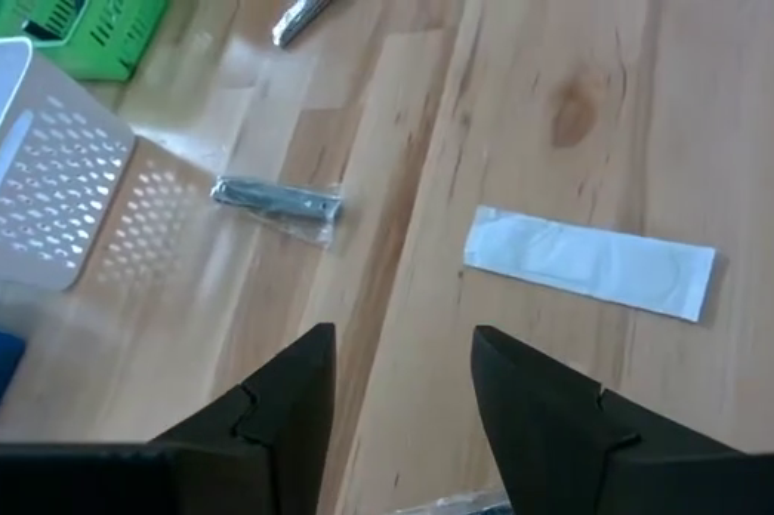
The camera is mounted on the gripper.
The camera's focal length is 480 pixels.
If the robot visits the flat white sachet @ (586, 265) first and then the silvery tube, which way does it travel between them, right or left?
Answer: Left
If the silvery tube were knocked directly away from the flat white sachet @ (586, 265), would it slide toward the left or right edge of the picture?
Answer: Left
